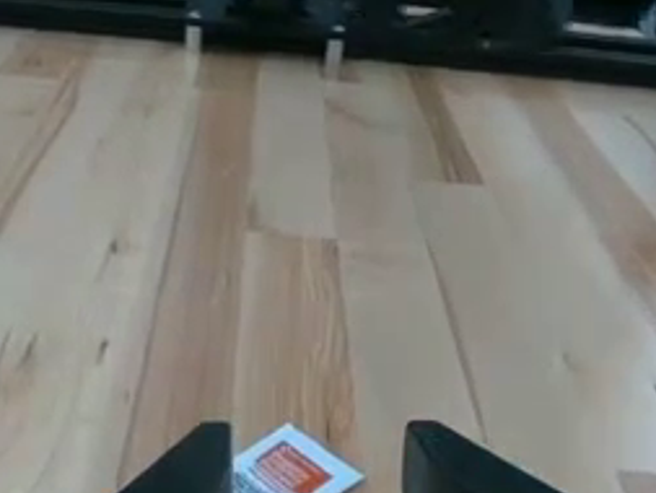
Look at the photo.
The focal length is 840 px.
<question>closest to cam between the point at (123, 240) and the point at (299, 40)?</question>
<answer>the point at (123, 240)</answer>
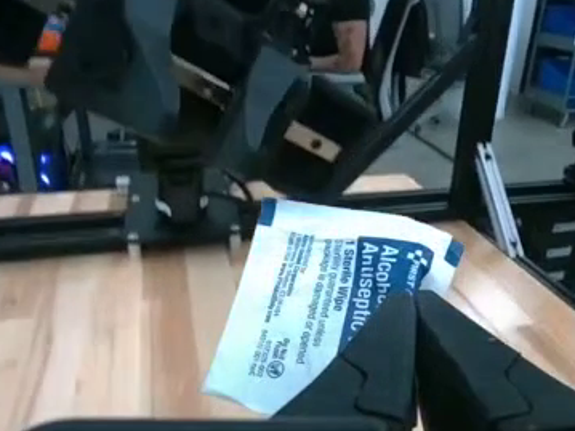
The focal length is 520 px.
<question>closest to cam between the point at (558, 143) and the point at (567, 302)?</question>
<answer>the point at (567, 302)</answer>
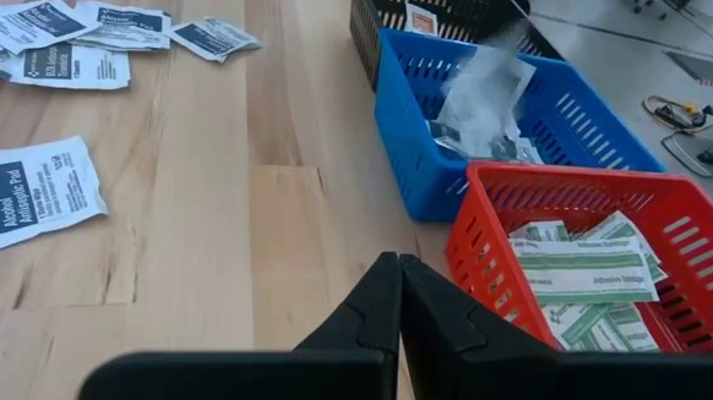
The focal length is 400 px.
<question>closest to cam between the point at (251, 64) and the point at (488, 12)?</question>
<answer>the point at (251, 64)</answer>
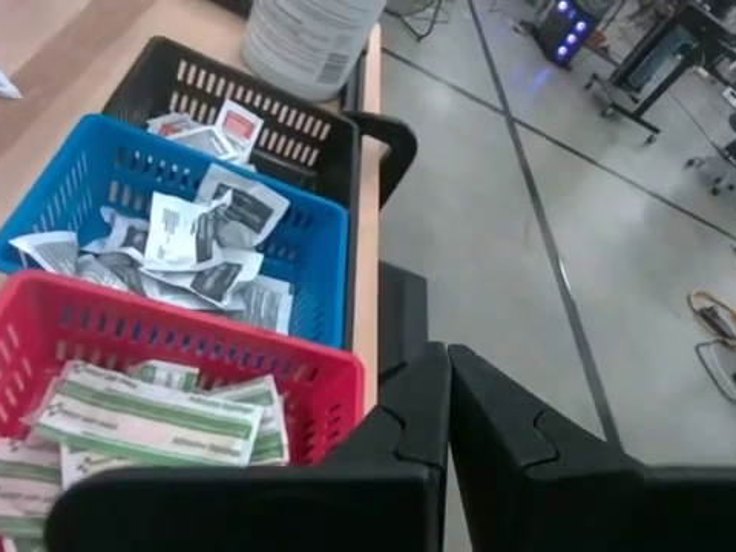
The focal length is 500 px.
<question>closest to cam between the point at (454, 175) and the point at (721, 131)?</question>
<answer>the point at (454, 175)</answer>
